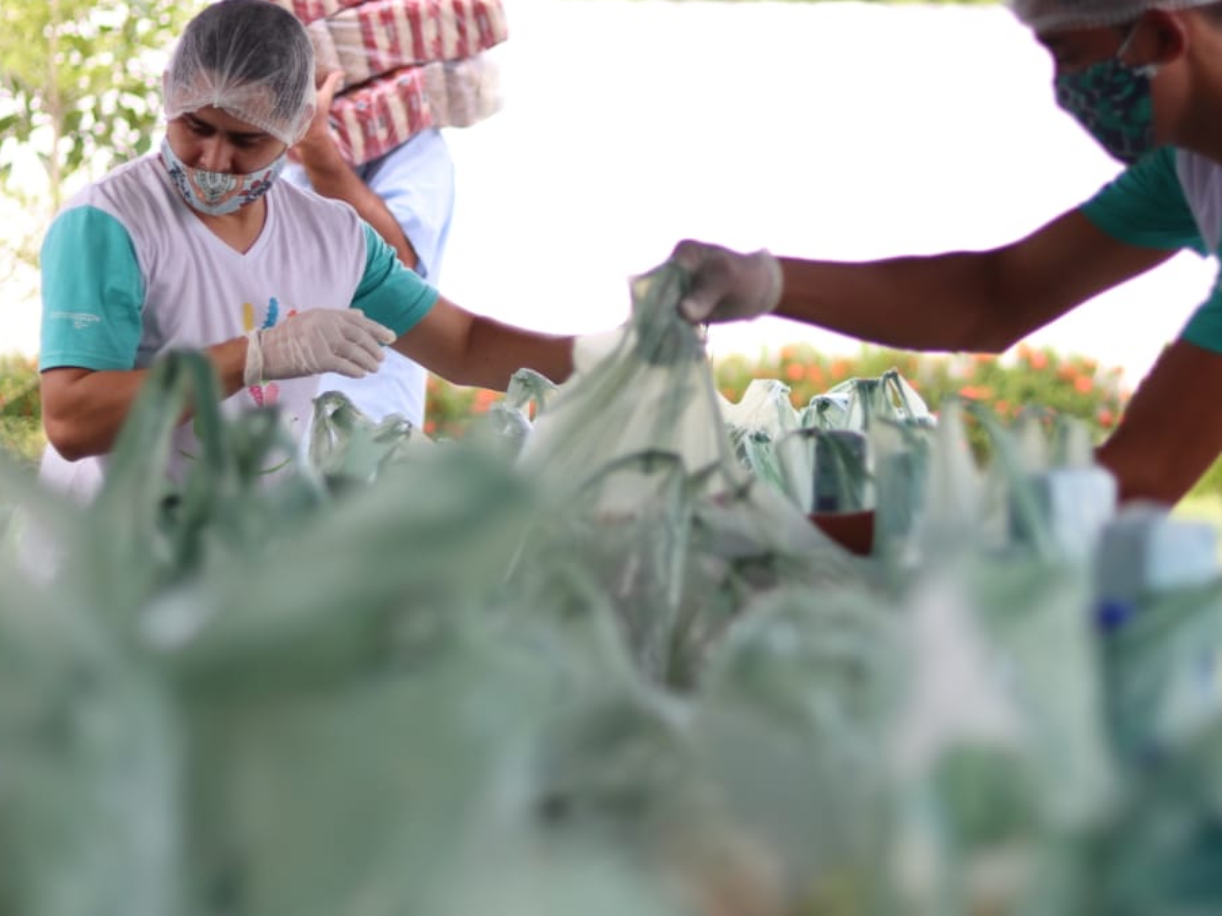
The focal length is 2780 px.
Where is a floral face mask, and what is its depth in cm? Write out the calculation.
Pixel: (1111, 103)
Opposite edges: (1090, 68), (1142, 156)
Span in pixels = sqrt((1142 - 1090)**2 + (156 - 68)**2) = 102 px
Real span ~ 10.7 cm
Depth = focal length * real span / span in pixels = 2780 * 10.7 / 102 = 291.6 cm
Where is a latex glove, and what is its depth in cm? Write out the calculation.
Pixel: (317, 347)
Opposite edges: (248, 355), (397, 336)
Span in pixels = sqrt((397 - 248)**2 + (355 - 336)**2) = 150 px
Real span ~ 20.3 cm
Depth = focal length * real span / span in pixels = 2780 * 20.3 / 150 = 376.2 cm
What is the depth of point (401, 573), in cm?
180.1
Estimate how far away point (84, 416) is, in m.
3.707
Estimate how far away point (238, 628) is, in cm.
179.6
